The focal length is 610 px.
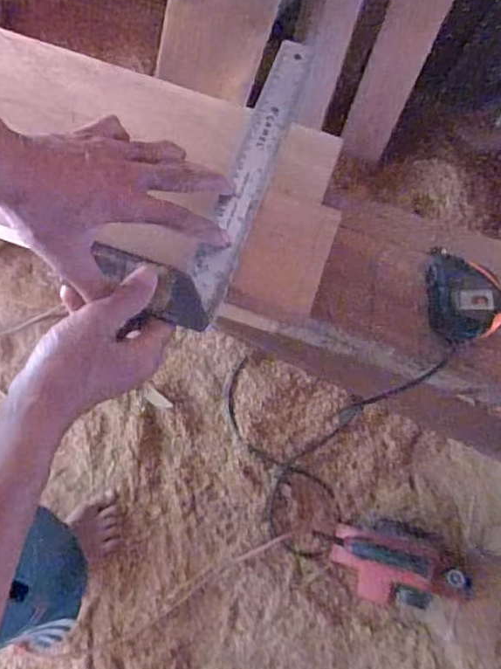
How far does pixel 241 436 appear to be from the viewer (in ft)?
4.059

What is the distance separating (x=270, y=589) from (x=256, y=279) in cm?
88.2

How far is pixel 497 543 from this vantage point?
45.92 inches

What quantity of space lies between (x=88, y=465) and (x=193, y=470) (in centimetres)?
21.0

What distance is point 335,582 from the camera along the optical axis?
1177 millimetres

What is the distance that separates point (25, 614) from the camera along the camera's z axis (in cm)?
57.3

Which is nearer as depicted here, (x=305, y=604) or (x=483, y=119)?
(x=305, y=604)

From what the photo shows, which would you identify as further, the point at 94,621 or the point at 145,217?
the point at 94,621

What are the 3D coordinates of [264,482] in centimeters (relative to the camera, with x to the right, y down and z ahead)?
(2.6, 29.5, 122.5)

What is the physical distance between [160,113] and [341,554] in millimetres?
914

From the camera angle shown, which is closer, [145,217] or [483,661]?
[145,217]

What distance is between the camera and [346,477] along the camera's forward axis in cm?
123.3

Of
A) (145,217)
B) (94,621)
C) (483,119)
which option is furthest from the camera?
(483,119)

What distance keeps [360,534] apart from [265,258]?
0.820 meters

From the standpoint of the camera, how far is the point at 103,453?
121.4 cm

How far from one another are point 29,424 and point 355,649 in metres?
0.991

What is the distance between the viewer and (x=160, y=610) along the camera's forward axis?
3.784ft

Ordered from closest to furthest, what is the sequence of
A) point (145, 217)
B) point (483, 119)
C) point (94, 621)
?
point (145, 217), point (94, 621), point (483, 119)

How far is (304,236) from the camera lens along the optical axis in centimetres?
49.1

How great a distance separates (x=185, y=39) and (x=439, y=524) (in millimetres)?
1028

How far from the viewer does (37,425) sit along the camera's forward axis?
1.260 ft

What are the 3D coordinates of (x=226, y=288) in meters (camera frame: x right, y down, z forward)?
(-0.019, -0.036, 0.471)

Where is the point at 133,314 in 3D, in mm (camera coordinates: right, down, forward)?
(-86, -15, 440)
